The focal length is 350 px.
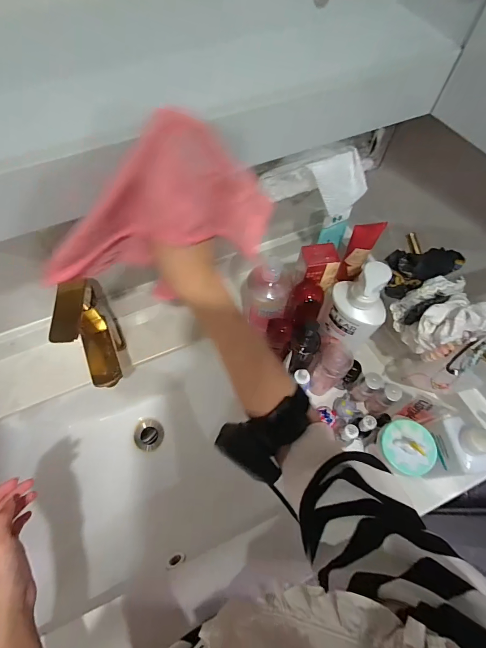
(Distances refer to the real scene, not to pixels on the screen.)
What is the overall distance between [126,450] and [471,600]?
0.623 metres

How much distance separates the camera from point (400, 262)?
0.420m

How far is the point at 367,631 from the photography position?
0.183m

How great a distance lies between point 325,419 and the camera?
21.85 inches

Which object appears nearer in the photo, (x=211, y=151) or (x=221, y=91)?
(x=211, y=151)

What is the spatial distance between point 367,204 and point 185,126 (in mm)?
433

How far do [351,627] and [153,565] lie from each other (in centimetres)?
42.4

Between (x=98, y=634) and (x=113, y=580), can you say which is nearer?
(x=98, y=634)

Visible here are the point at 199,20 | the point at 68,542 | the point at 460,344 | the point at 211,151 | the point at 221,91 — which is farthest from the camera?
the point at 68,542

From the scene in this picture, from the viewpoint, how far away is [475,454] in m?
0.453

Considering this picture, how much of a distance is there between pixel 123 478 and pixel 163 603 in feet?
0.786

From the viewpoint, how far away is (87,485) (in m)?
0.634

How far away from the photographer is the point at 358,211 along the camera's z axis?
61.4cm

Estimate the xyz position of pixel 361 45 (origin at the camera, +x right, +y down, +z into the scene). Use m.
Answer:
(0.122, -0.290, 0.356)

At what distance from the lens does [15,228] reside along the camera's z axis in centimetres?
28.6

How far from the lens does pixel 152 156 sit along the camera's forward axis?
0.260 meters

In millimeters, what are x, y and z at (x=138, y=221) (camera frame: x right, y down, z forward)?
(-91, -90, 293)

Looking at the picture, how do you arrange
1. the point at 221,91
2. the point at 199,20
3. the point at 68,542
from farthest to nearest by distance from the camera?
the point at 68,542, the point at 221,91, the point at 199,20

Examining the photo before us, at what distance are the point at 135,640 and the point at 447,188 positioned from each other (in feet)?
2.384

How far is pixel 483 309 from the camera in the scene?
15.74 inches

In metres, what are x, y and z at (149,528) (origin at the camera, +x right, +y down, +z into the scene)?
(-0.155, 0.333, 0.577)

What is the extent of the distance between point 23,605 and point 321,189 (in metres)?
0.552

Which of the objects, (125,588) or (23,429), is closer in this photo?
(125,588)
